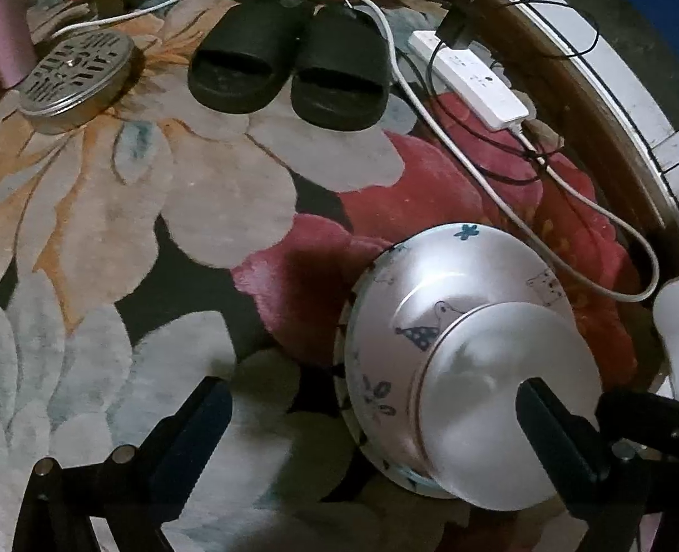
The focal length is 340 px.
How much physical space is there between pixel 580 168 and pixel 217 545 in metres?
0.630

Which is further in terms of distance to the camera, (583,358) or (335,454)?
(335,454)

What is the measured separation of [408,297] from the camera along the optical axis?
22.9 cm

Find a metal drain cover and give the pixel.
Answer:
[76,74]

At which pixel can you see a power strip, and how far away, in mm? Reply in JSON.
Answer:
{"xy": [479, 85], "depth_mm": 360}

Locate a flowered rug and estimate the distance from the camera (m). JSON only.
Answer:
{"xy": [168, 202], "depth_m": 0.239}

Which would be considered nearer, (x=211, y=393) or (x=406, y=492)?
(x=211, y=393)

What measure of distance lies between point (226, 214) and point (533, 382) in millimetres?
229

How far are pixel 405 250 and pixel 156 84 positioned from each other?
0.976 feet

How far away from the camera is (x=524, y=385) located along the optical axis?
9.8 cm

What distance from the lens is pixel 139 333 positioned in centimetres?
20.4

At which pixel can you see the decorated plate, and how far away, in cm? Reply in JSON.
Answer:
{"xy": [468, 269], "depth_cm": 24.5}

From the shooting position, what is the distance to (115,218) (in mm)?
223

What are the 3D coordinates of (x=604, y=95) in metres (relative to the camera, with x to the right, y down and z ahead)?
(0.407, -0.293, 0.361)

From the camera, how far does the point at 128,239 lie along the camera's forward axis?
22.1cm

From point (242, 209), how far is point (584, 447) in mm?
253

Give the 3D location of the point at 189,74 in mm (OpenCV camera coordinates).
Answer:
(-146, -187, 258)

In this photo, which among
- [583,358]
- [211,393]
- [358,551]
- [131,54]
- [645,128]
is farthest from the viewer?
[645,128]

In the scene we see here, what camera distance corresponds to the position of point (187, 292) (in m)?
0.222

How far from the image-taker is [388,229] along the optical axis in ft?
0.919

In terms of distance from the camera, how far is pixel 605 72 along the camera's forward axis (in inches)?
13.58

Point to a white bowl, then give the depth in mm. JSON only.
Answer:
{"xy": [496, 402], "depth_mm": 156}
